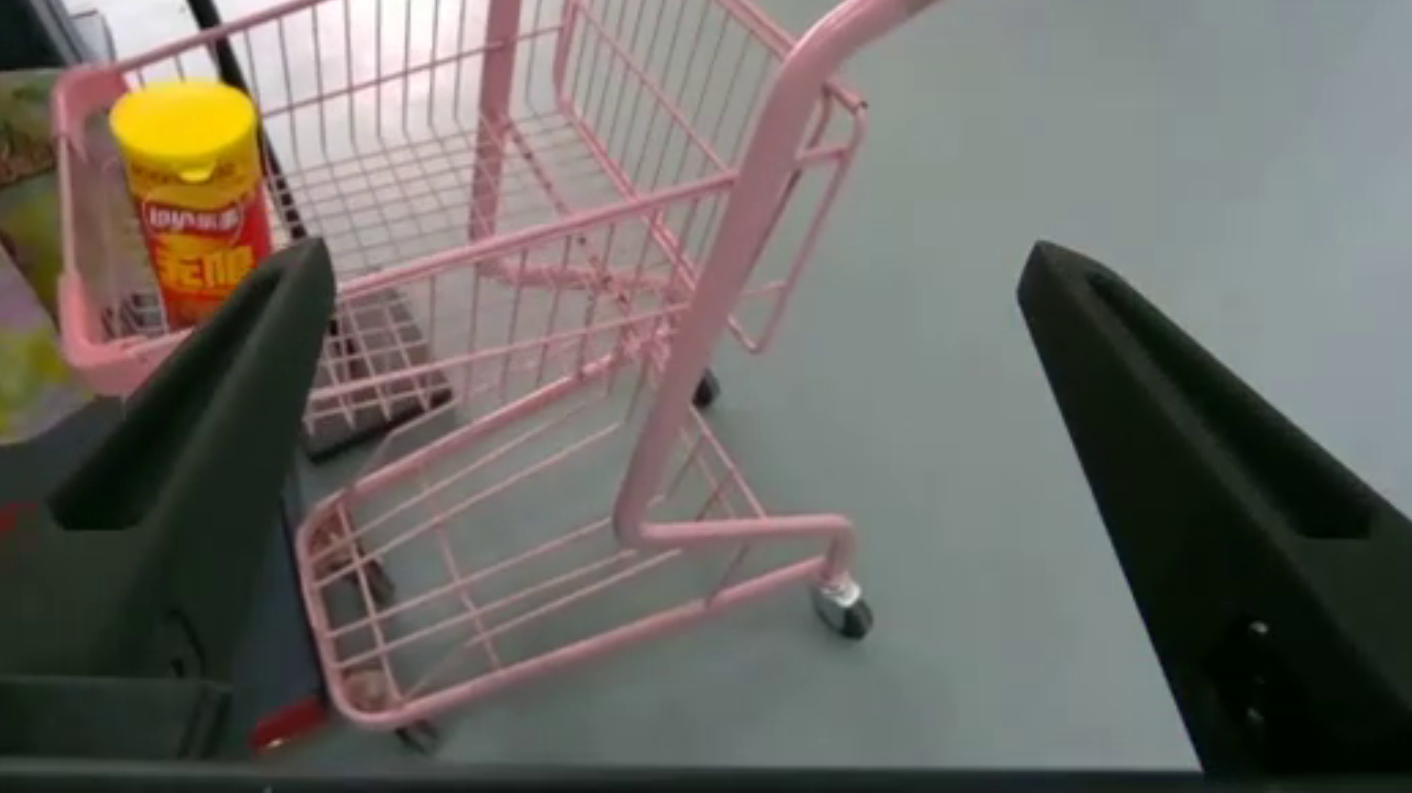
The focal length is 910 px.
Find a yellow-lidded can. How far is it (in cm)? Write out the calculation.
Pixel: (184, 124)
Endpoints: (138, 214), (262, 179)
Size in pixels = sqrt((262 - 138)**2 + (214 - 179)**2) = 129 px
Physical size ~ 6.7 cm
Distance = focal length * physical size / size in pixels = 910 * 6.7 / 129 = 47.3 cm
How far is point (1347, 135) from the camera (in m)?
1.844
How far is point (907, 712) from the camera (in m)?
1.108
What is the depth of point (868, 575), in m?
1.224
